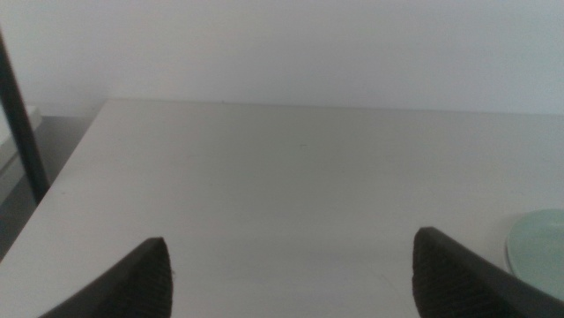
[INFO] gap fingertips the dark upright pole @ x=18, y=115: 0.40 metres
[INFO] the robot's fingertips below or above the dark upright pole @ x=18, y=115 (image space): below
